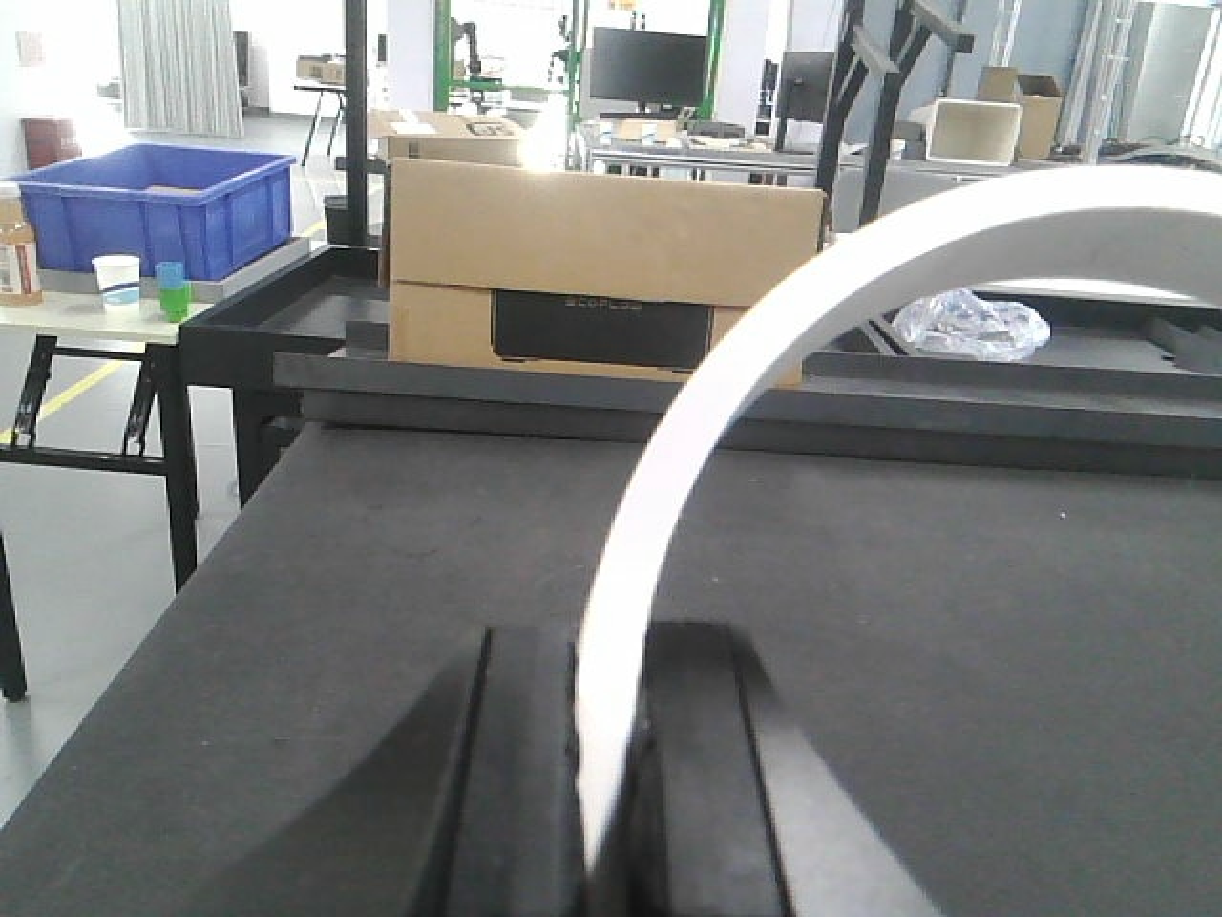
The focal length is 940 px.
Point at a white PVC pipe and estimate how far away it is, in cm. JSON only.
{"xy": [1127, 224], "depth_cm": 11.1}
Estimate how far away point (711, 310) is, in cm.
105.0
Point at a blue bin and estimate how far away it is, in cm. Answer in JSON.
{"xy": [205, 209], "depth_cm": 152.0}
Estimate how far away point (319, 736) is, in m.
0.60
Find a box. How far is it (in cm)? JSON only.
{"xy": [545, 272], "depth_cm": 102.8}
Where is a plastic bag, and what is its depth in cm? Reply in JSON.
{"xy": [961, 323], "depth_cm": 181.5}
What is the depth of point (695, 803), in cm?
7.5
